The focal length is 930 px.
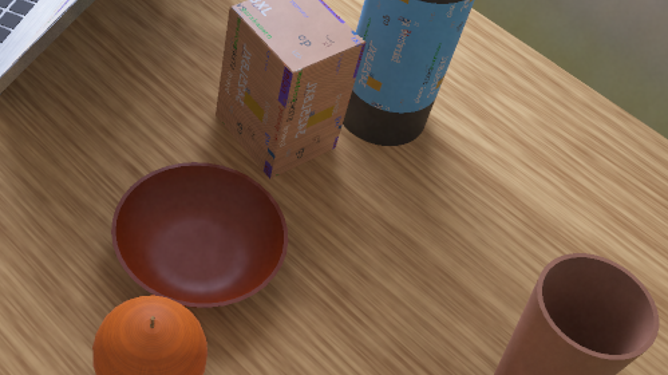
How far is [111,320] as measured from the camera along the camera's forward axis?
550 millimetres

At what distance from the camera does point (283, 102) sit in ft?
2.136

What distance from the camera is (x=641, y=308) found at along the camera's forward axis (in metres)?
0.569

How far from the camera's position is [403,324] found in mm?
656

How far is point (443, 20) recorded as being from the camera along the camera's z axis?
65.8 cm

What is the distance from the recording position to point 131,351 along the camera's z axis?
0.535 meters

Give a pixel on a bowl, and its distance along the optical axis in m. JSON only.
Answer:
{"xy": [200, 235], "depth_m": 0.665}

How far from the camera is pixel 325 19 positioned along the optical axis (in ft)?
2.182

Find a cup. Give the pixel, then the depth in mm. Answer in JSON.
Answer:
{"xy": [589, 318], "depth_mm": 606}

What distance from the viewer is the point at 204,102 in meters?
0.751
